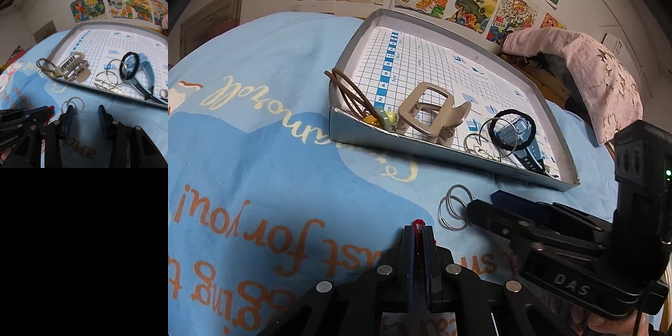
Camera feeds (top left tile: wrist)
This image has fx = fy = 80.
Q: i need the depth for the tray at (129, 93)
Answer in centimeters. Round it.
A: 12 cm.
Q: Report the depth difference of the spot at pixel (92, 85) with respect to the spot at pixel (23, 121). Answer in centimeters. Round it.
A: 7 cm.
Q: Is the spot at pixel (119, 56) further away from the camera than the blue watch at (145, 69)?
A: Yes.
